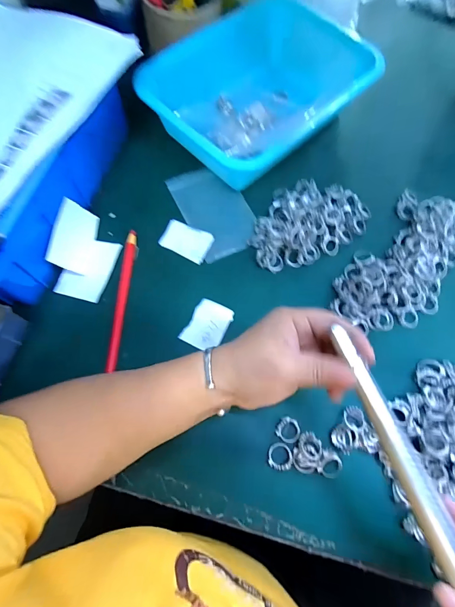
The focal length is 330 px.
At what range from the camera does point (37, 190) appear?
299 millimetres

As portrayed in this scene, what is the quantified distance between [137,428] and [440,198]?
1.426 ft

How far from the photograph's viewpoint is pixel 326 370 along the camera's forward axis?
231 mm

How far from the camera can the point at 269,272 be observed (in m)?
0.372

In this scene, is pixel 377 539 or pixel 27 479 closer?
pixel 27 479

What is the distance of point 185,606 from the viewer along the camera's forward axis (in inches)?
7.27

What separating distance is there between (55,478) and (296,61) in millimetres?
555

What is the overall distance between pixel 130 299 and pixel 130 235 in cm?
7.8

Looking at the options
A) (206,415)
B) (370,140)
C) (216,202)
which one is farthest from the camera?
(370,140)

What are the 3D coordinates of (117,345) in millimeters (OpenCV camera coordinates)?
(-114, 43, 334)

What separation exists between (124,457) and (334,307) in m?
0.248

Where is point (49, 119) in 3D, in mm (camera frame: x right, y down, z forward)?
(-160, -165, 292)

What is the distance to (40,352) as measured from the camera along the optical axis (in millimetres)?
335

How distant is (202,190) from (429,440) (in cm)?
36.2

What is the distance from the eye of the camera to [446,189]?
416 millimetres

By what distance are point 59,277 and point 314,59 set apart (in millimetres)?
444

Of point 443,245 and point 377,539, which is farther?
point 443,245

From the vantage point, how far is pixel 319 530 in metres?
0.285

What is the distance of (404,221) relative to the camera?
0.405m

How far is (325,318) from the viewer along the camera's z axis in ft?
0.812

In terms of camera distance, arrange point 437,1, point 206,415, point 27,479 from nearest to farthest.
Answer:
point 27,479 < point 206,415 < point 437,1

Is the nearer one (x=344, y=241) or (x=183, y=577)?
(x=183, y=577)

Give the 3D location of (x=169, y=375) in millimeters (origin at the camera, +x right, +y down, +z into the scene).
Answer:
(-47, 59, 264)
